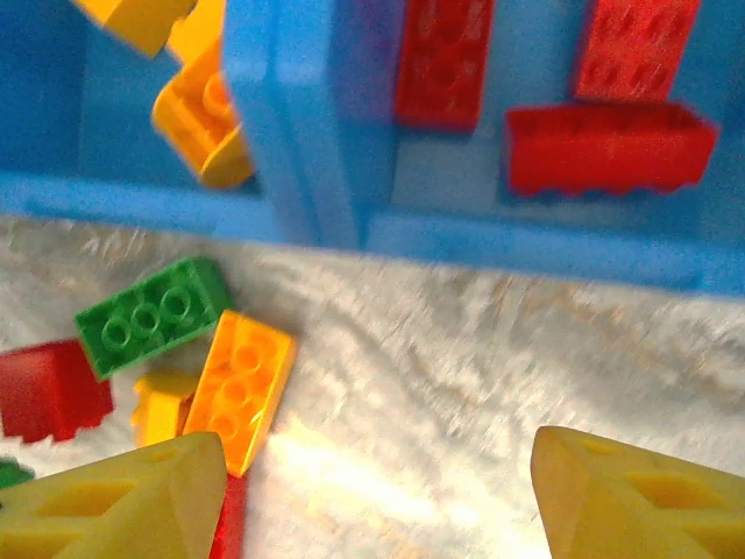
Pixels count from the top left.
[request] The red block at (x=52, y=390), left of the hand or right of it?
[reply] left
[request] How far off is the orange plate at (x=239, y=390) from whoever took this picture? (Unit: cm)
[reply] 19.5 cm
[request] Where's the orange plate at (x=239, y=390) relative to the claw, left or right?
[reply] left
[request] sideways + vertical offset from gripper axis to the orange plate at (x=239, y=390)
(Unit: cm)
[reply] 5.9 cm left / 5.4 cm down
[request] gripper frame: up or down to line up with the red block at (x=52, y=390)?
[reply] down
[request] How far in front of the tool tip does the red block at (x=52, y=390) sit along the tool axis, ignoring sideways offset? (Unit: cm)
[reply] 8.8 cm
